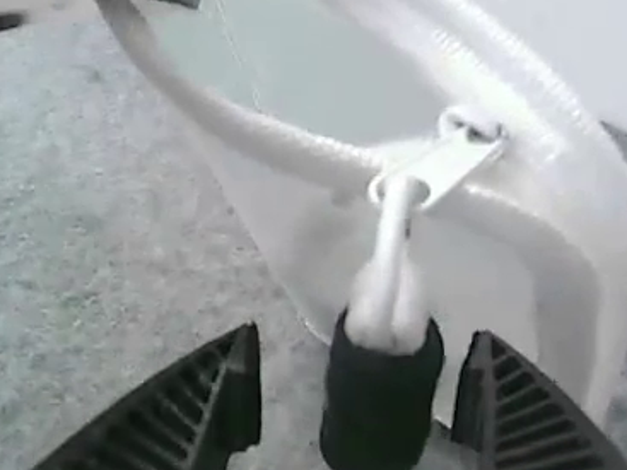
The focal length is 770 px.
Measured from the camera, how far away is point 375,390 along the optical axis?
0.392 ft

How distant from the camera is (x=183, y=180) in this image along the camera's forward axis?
14.83 inches

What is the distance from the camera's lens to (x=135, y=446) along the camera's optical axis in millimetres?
100

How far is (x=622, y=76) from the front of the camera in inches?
17.29

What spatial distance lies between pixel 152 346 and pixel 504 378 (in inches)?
8.31

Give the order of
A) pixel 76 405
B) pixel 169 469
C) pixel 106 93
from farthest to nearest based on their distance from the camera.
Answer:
pixel 106 93 → pixel 76 405 → pixel 169 469

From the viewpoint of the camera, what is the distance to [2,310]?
12.40 inches

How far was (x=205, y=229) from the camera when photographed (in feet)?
1.151

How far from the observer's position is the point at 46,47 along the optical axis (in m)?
0.470

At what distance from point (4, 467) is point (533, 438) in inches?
8.63

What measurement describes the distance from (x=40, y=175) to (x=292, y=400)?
0.182 metres

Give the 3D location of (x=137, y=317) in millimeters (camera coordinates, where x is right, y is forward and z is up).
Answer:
(-71, 312, -33)

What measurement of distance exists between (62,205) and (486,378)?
11.47 inches

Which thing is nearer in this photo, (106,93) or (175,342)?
(175,342)

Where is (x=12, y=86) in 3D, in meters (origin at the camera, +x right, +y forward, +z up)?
(-0.171, 0.438, 0.085)

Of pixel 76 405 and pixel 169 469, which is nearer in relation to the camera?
pixel 169 469

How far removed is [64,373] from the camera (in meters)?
0.292

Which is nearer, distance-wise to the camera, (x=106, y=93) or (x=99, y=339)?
(x=99, y=339)

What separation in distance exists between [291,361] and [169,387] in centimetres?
18.4

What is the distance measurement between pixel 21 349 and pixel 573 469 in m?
0.253

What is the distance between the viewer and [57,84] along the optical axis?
0.440 m

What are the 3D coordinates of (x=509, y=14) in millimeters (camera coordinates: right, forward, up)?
(124, 478, 139)

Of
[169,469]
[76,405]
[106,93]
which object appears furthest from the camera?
[106,93]
